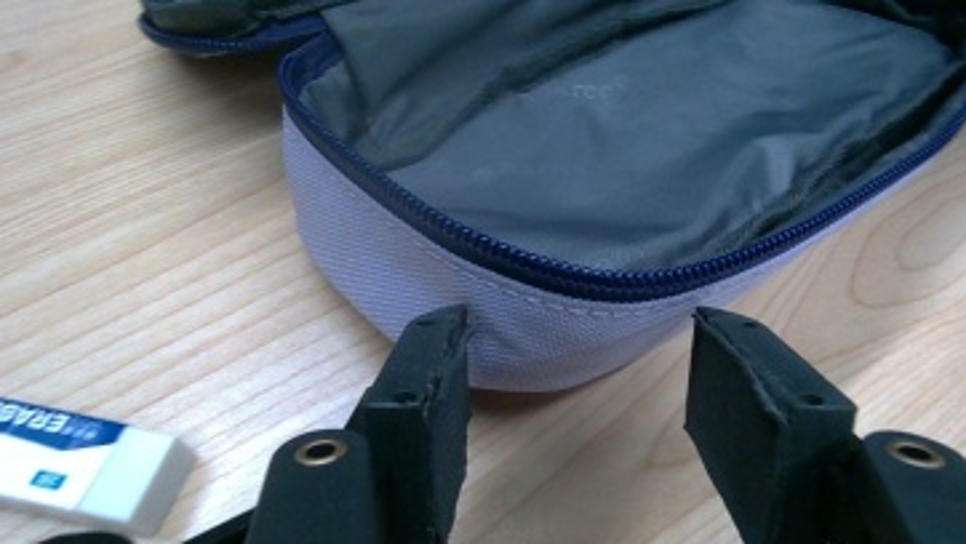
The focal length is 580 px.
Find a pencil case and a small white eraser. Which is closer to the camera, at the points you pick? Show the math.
Pencil case: pixel (567, 161), depth ≈ 16.4 cm
Small white eraser: pixel (57, 460), depth ≈ 10.7 cm
Compare the depths: 10.7 < 16.4
Answer: small white eraser
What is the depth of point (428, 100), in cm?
17.0
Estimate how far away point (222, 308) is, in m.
0.142
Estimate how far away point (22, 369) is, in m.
0.130
